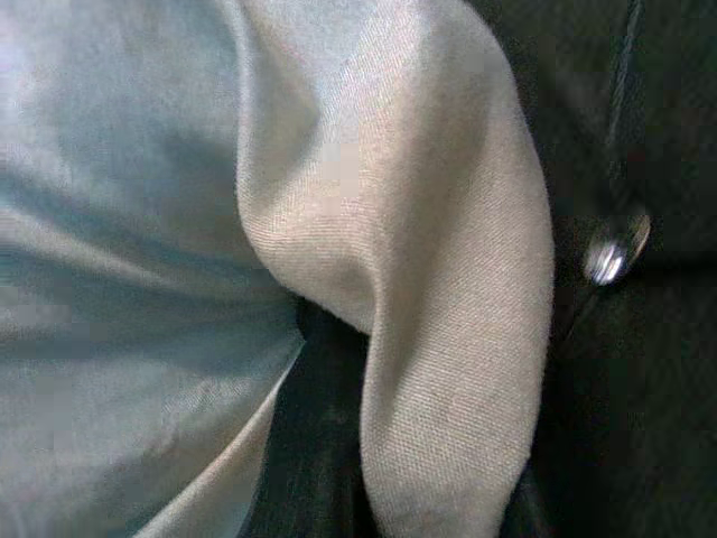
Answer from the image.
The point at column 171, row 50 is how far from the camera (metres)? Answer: Depth: 0.065 metres.
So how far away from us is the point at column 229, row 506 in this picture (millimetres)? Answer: Roughly 86 millimetres.
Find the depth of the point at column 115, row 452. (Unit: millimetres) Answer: Maybe 81 millimetres.
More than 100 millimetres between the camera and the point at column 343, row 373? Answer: Nope.
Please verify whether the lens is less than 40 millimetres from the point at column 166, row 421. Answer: Nope.
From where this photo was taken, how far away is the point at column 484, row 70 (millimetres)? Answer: Depth: 62 millimetres.
